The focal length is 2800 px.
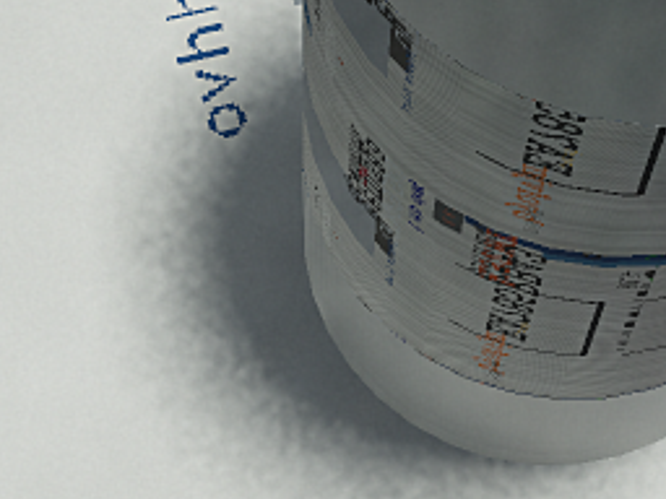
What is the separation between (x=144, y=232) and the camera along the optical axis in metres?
0.44

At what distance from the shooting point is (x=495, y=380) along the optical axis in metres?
0.39

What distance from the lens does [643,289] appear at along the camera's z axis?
1.119 feet

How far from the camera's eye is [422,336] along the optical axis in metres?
0.38

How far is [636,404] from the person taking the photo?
39.8cm

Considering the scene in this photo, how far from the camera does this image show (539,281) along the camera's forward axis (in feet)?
1.12

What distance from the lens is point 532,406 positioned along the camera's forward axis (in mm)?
397
